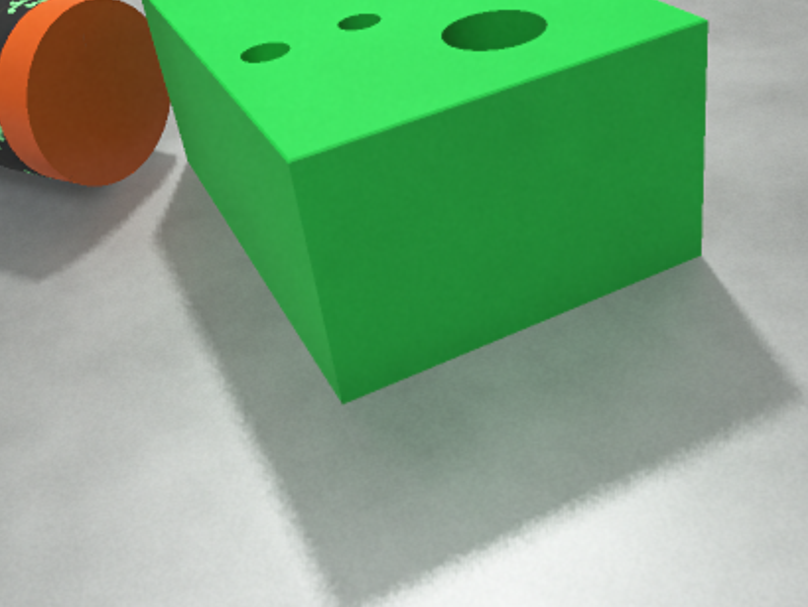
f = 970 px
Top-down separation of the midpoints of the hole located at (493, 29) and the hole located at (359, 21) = 1.4 inches
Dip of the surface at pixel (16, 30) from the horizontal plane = 28 degrees
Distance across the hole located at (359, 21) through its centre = 0.4 inches
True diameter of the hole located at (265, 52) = 0.5 inches
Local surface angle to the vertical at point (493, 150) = 0 degrees
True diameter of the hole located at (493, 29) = 1.0 inches
